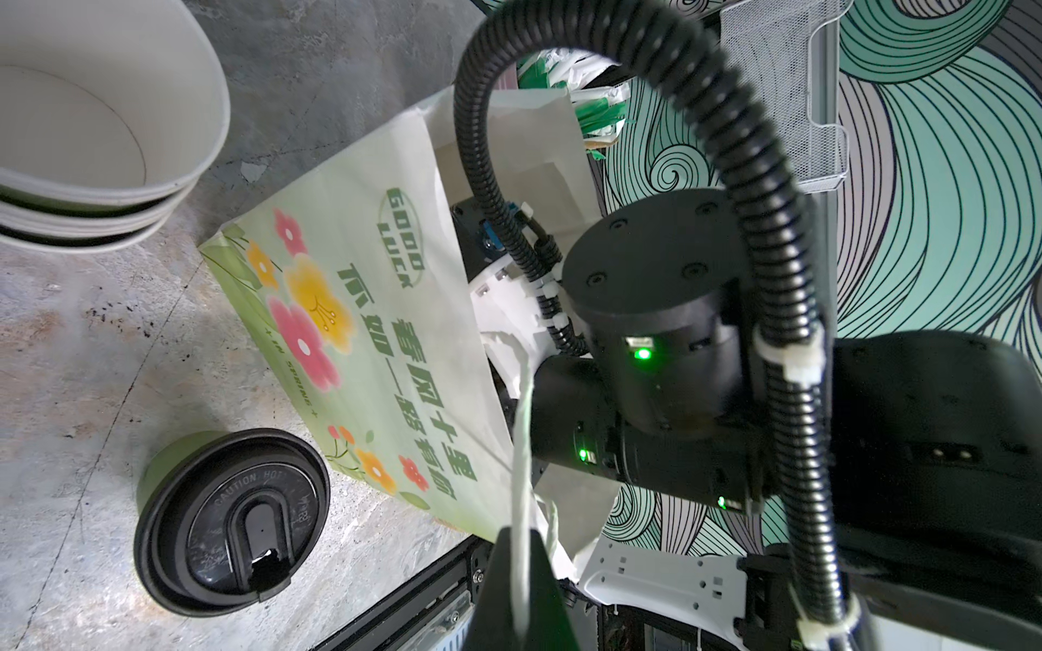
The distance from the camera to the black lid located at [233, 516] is 18.7 cm.
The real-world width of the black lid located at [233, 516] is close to 8.0 cm.
